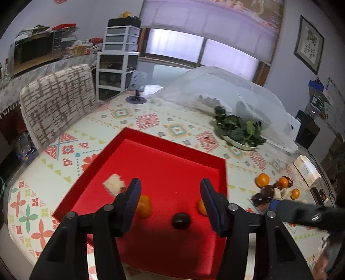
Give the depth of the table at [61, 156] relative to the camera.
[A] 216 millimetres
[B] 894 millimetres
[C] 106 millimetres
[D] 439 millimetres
A
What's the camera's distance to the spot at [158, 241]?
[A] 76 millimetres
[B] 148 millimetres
B
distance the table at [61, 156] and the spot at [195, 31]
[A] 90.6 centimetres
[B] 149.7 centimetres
B
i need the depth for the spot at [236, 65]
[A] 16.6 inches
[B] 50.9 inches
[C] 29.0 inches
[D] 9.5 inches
B
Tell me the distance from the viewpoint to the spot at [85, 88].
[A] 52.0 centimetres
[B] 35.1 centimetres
A
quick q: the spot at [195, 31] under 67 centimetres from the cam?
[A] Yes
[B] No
B
